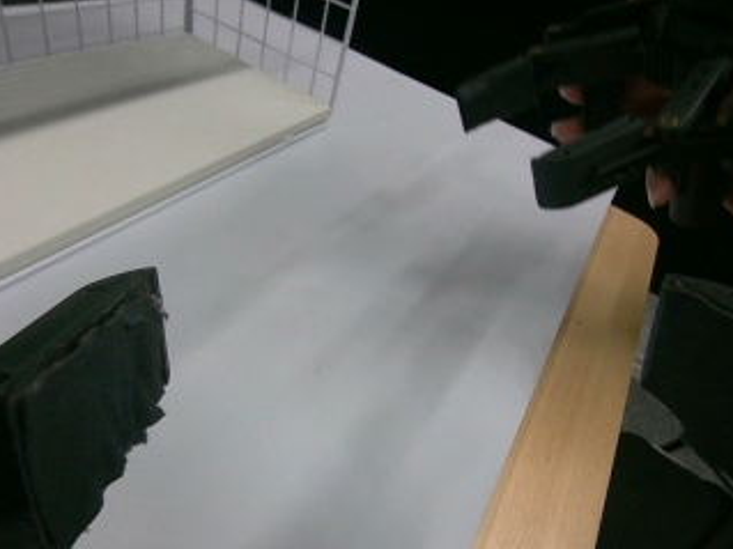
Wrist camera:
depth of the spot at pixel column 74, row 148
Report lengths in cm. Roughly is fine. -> 28cm
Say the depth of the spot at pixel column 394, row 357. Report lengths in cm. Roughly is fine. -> 25cm
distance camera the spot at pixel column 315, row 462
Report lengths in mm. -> 197mm
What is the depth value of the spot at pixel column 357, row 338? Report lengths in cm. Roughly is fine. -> 25cm
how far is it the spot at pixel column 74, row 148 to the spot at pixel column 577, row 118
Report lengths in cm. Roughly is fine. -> 28cm
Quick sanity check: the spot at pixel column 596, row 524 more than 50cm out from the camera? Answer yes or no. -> no
